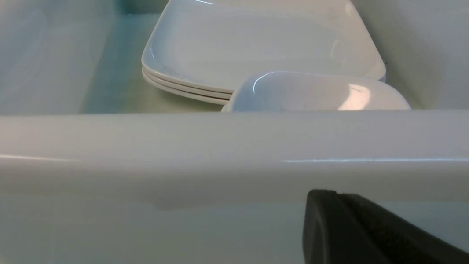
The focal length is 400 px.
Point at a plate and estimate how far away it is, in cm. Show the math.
Location: (225, 37)
Edge pixels: (148, 40), (373, 44)
Size in pixels = sqrt((373 - 148)**2 + (44 - 40)**2) = 225 px
True size ~ 23.7 cm
Distance = focal length * true size / size in pixels = 400 * 23.7 / 225 = 42.1 cm
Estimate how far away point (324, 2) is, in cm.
51.0
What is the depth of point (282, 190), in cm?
12.3
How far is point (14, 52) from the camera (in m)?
0.273
